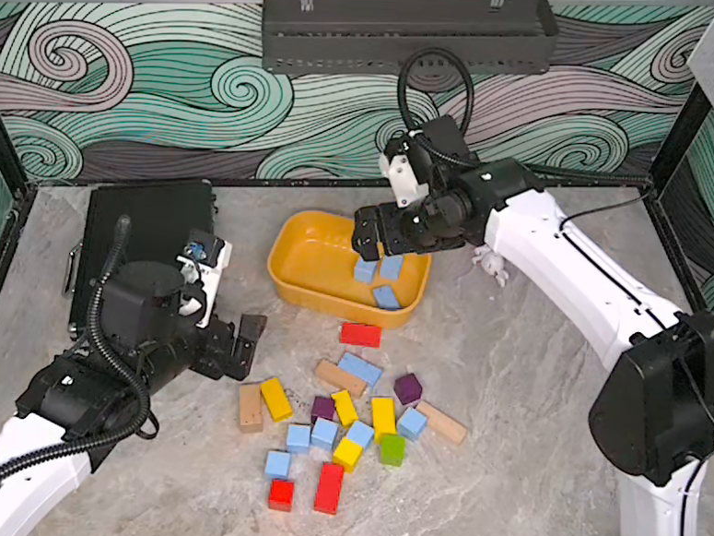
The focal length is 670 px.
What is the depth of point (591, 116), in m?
1.174
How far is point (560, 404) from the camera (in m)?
0.960
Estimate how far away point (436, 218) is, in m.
0.738
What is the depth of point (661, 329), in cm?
52.7
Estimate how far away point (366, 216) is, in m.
0.825
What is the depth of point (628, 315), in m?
0.540
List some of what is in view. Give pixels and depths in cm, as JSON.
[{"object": "blue long block", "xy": [360, 367], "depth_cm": 98.0}, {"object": "blue cube", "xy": [413, 422], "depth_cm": 90.8}, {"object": "natural wood block", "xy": [251, 399], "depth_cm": 93.4}, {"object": "green cube", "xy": [392, 450], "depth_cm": 91.1}, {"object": "red long block", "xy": [328, 487], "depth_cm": 87.6}, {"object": "yellow block", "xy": [274, 390], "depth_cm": 95.9}]
